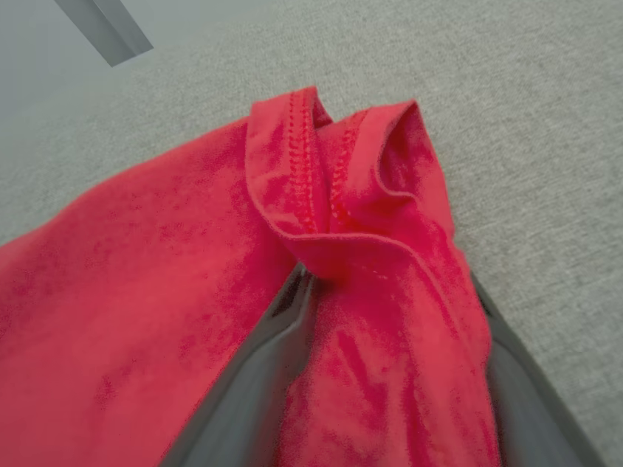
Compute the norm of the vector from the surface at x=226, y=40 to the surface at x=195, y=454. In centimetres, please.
~23.5 centimetres

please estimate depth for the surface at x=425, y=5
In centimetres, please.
About 17.8 centimetres.

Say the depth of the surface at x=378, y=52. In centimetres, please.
Close to 16.4 centimetres.

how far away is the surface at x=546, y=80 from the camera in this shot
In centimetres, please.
Estimated at 12.0 centimetres.

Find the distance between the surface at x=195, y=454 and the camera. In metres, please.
Approximately 0.061 metres.

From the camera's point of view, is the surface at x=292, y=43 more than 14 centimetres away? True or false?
True

